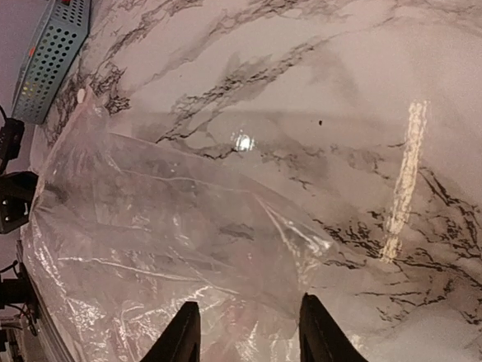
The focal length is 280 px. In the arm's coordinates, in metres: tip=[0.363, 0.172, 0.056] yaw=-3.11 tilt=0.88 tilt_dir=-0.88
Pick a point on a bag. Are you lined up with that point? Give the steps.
Bag: pixel (151, 246)
Spot straight below the gripper: (304, 288)
Offset right in the image ≈ -0.126 m
Offset up in the image ≈ 0.017 m
Image right, in the arm's axes = (cos(yaw), sin(yaw)) = (cos(-3.11), sin(-3.11)) = (-1.000, -0.032)
Image up, in the arm's axes = (-sin(yaw), cos(yaw)) = (0.032, -1.000)
Move = offset right · image right + offset up · image up = -0.126 · (-1.000, -0.032) + 0.017 · (0.032, -1.000) = (0.127, -0.013) m
New position = tip + move = (0.363, 0.172) + (0.127, -0.013) = (0.490, 0.159) m
Length of the move = √(0.127² + (-0.013)²) = 0.128 m
Lined up (within 0.02 m)? 0.128 ≥ 0.02, so no
